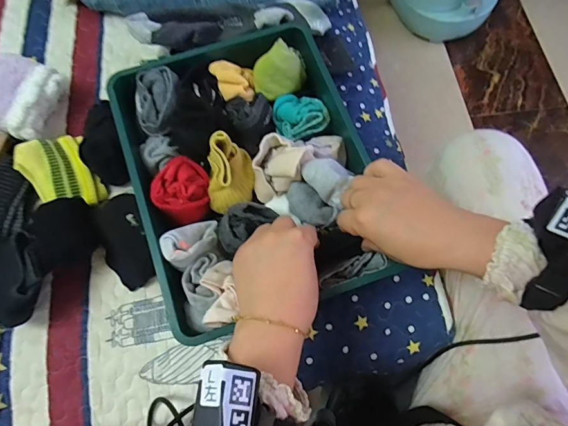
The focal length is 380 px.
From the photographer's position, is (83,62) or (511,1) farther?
(511,1)

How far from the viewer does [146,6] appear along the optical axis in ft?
1.778

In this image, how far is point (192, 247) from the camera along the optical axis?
37.1cm

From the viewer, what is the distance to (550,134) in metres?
1.002

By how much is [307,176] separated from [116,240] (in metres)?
0.217

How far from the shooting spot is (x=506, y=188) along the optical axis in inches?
16.01

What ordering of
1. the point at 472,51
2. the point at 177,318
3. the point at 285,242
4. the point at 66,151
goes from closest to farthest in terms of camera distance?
1. the point at 285,242
2. the point at 177,318
3. the point at 66,151
4. the point at 472,51

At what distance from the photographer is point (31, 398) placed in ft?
1.337

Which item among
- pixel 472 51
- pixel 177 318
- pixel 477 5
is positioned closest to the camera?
pixel 177 318

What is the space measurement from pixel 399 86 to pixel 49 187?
981 mm

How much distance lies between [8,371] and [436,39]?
1.216 metres

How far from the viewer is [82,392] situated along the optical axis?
16.05 inches

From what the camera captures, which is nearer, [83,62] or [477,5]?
[83,62]

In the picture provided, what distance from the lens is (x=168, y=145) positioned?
420mm

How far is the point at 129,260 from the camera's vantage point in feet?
1.380

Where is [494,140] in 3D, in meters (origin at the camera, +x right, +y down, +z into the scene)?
(0.240, -0.082, 0.430)

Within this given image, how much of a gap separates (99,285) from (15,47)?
1.240 feet

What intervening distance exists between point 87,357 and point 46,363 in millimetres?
44

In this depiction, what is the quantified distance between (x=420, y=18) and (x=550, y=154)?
515 millimetres

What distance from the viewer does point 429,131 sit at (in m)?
1.054

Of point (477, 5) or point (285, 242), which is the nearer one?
point (285, 242)

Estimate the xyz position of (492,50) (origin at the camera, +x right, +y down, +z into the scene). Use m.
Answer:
(0.605, -0.471, 1.098)

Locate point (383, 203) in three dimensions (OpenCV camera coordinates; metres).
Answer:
(0.084, -0.008, 0.321)
